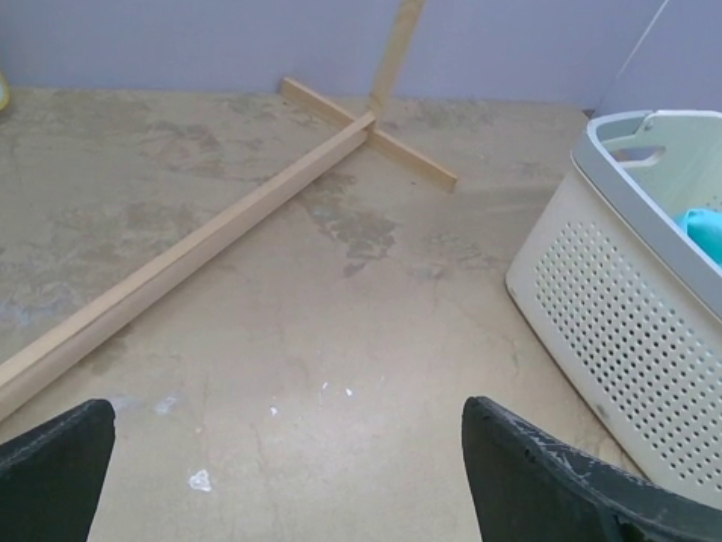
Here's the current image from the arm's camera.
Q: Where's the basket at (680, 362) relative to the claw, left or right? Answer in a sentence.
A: The basket at (680, 362) is positioned to the gripper's right.
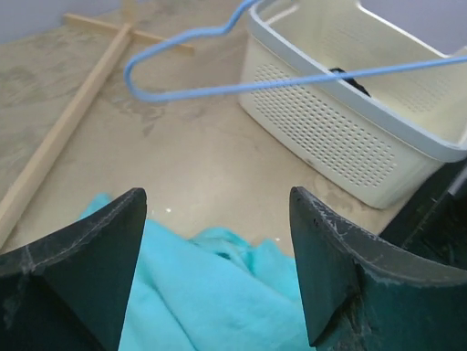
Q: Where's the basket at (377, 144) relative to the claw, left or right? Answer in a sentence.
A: The basket at (377, 144) is positioned to the gripper's right.
